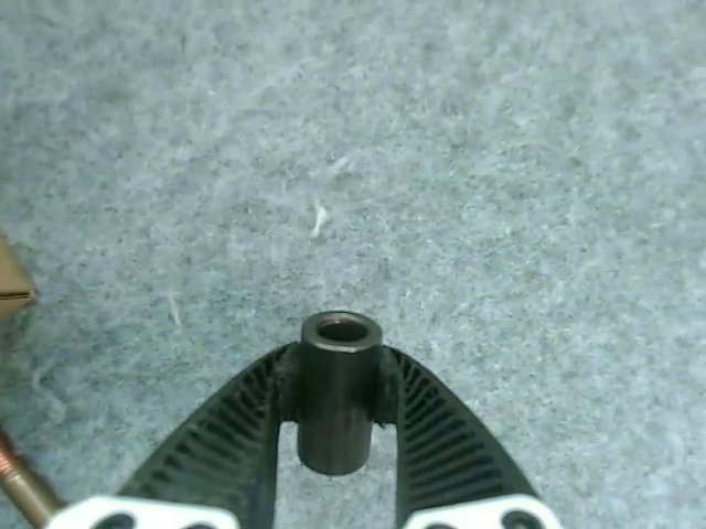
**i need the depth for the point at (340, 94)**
approx. 16.8 cm

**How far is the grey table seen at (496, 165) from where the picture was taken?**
approx. 16.5 cm

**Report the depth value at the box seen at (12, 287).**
approx. 16.5 cm

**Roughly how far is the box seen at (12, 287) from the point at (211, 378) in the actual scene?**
approx. 7.2 cm

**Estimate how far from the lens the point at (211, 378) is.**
approx. 16.9 cm

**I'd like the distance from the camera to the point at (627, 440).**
approx. 16.1 cm

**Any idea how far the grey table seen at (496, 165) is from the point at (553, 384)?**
approx. 7.4 cm

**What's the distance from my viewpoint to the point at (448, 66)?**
approx. 16.7 cm

